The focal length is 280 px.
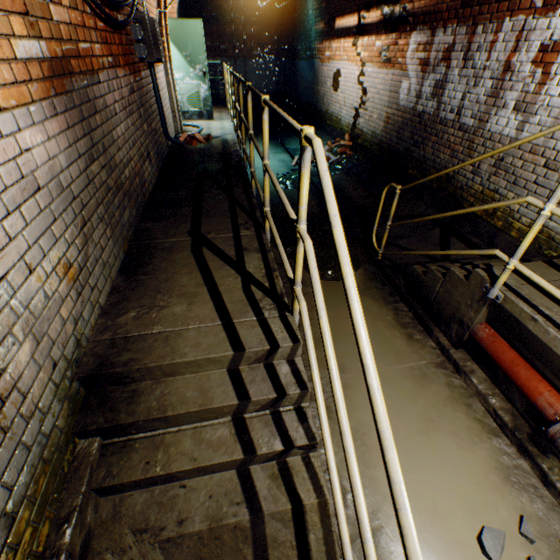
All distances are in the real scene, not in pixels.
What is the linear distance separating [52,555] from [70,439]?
19.1 inches

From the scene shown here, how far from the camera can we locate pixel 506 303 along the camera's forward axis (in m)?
2.33

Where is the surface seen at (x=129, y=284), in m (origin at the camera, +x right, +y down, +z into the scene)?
(-1.26, 0.04, 2.34)

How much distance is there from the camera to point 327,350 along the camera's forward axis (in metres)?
1.35

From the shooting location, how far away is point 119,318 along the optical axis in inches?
80.7

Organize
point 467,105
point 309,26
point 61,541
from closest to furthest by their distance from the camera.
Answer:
1. point 61,541
2. point 467,105
3. point 309,26

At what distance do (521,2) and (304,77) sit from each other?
31.5 ft

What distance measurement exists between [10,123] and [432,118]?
5.52 m

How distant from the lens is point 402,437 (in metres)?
2.37

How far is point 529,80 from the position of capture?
3205 millimetres

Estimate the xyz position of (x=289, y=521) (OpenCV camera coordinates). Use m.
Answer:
(0.05, 1.38, 1.59)

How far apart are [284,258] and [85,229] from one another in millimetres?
1440

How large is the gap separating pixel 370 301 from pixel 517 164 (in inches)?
96.4

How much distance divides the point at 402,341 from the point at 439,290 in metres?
0.69

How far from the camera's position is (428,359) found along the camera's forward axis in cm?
299

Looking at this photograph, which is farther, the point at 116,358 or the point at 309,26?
the point at 309,26

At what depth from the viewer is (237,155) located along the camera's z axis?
5336 mm

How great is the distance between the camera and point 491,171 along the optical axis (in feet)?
12.5

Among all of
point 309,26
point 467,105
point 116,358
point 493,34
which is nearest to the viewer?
point 116,358

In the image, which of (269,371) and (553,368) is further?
(553,368)

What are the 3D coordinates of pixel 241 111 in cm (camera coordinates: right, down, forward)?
(-60, -267, 444)

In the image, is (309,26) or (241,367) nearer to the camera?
(241,367)

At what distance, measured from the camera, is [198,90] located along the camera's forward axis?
24.7ft
